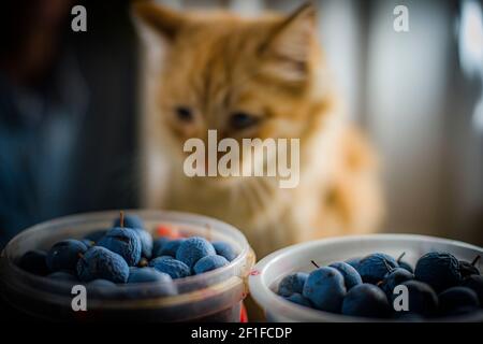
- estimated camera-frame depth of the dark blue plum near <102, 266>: 0.478 metres
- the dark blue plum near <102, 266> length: 0.028 metres
